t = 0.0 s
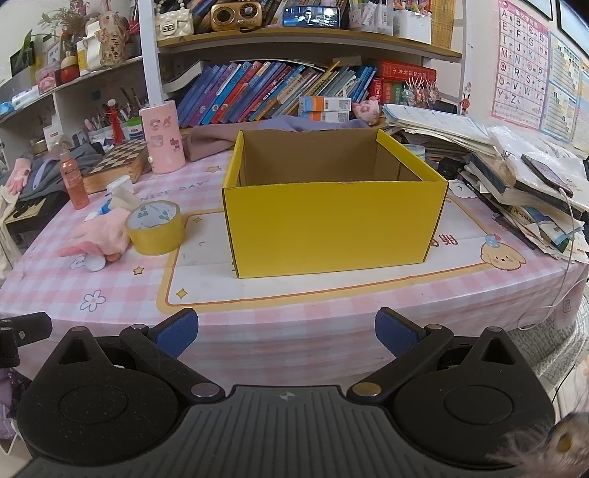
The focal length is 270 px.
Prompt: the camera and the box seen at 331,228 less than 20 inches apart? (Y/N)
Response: Y

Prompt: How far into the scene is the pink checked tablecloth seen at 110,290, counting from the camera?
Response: roughly 11.9 inches

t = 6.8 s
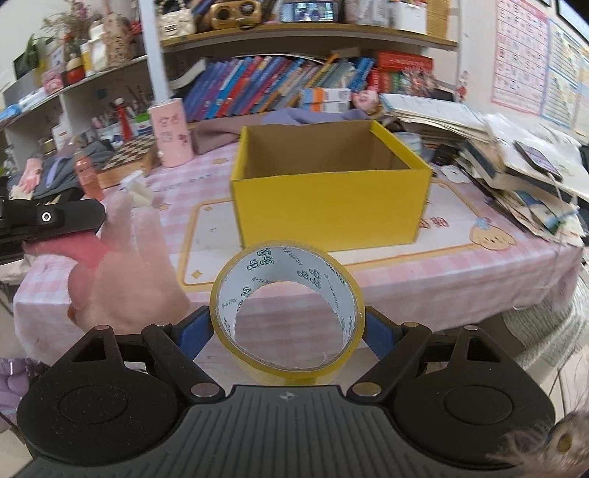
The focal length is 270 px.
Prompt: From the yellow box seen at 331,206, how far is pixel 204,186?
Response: roughly 12.4 inches

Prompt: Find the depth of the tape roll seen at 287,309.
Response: roughly 12.8 inches

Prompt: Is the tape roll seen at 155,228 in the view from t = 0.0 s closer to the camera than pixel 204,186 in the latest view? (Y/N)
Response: Y

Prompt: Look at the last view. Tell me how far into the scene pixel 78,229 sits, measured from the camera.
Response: roughly 4.7 inches

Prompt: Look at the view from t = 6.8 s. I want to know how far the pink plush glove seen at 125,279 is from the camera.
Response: roughly 5.7 inches

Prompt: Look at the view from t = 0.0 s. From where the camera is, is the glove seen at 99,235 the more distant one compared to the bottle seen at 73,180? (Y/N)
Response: N

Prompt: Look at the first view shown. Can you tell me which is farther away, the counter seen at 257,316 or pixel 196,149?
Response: pixel 196,149

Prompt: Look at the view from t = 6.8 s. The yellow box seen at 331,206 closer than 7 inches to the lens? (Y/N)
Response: N

